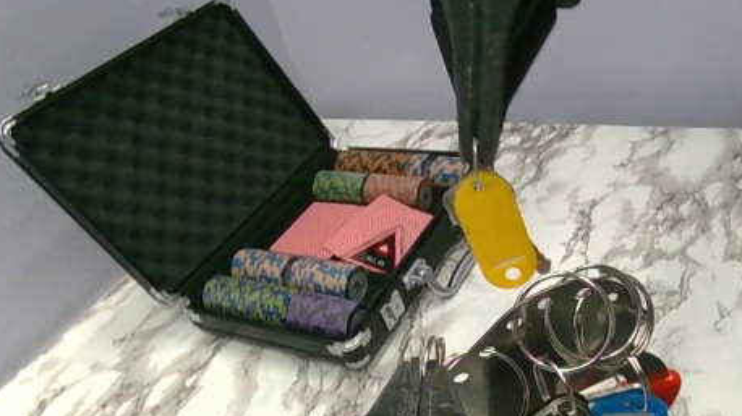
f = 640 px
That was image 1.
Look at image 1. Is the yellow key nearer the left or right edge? Right.
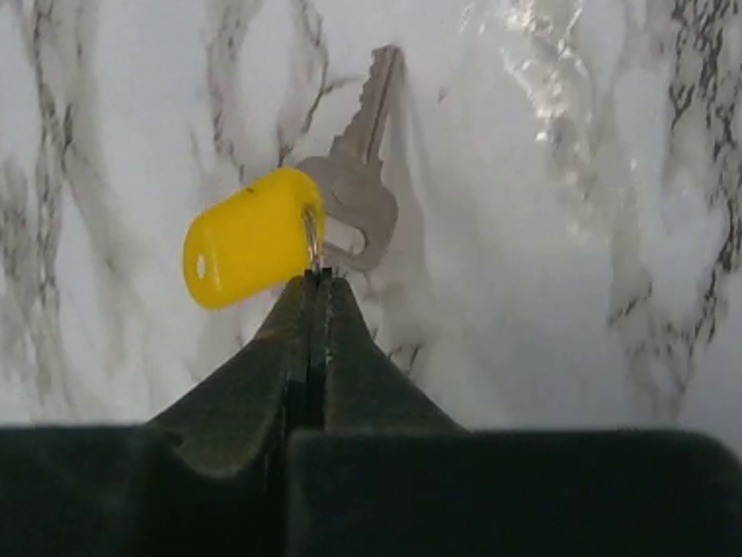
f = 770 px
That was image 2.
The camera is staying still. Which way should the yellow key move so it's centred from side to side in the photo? Right.
